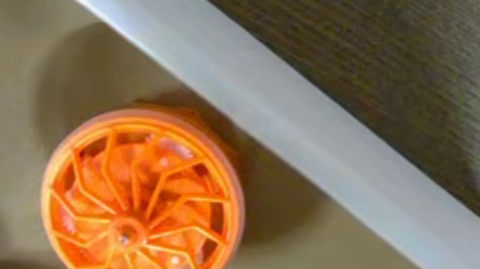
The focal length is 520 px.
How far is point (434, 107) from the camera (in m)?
0.144
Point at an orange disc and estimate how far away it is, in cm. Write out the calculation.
Pixel: (142, 194)
Opposite edges: (42, 204), (243, 204)
Apparent size = 243 - 42 = 201 px
Physical size ≈ 5.2 cm
Distance = focal length · physical size / apparent size = 520 · 5.2 / 201 = 13.5 cm
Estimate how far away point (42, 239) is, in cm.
16.1
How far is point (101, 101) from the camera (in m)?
0.148
